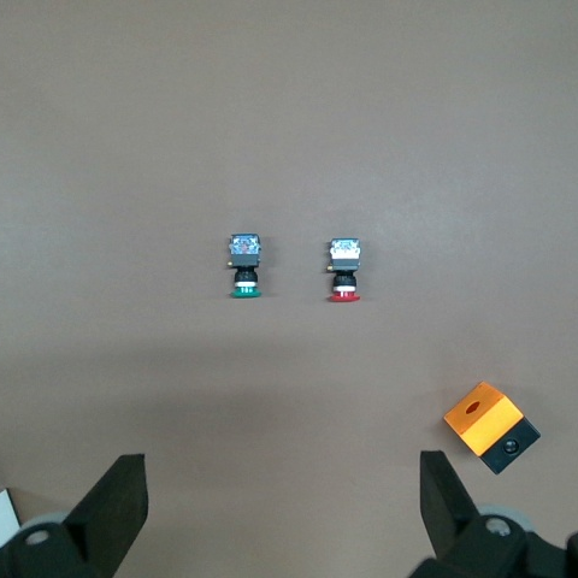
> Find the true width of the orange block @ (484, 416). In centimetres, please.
Roughly 7.0 centimetres
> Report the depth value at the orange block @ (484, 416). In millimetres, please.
Roughly 538 millimetres
